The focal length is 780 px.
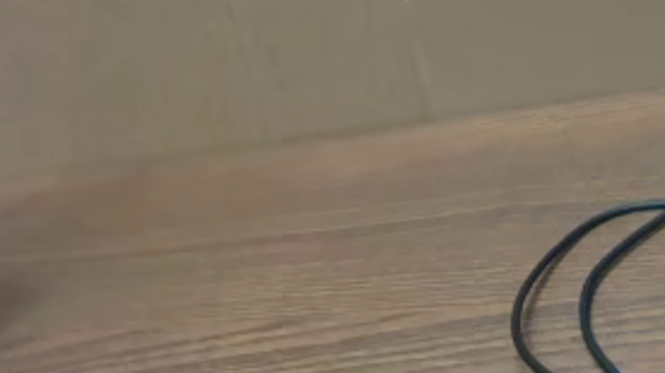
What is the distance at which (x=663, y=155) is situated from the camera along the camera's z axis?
0.489 meters

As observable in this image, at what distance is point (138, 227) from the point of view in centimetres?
63.7

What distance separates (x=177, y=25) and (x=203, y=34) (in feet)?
0.080

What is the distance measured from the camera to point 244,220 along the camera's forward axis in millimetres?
589

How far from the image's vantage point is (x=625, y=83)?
58.7 centimetres

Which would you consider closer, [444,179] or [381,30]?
[444,179]

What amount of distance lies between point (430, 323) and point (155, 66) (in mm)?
408

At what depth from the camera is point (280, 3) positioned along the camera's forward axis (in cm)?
64.8

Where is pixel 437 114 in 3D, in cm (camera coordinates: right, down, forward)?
(8.9, -6.1, 65.1)

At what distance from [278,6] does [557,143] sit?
25.8cm

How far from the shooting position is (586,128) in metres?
0.555

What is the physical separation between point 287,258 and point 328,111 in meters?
0.199

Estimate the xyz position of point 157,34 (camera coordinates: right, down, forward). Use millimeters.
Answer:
(-150, -133, 700)

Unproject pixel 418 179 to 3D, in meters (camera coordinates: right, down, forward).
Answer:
(0.063, -0.006, 0.565)

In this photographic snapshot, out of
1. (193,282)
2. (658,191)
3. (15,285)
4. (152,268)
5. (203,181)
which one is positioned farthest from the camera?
(203,181)

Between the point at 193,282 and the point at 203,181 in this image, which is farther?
the point at 203,181

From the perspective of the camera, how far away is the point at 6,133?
2.651 ft

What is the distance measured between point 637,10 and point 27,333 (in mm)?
480

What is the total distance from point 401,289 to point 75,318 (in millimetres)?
224

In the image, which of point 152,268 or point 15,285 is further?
point 15,285

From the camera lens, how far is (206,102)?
2.357ft

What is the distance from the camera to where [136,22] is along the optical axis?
27.58 inches

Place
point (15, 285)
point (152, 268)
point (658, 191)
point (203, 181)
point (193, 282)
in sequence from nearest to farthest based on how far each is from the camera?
point (658, 191) < point (193, 282) < point (152, 268) < point (15, 285) < point (203, 181)
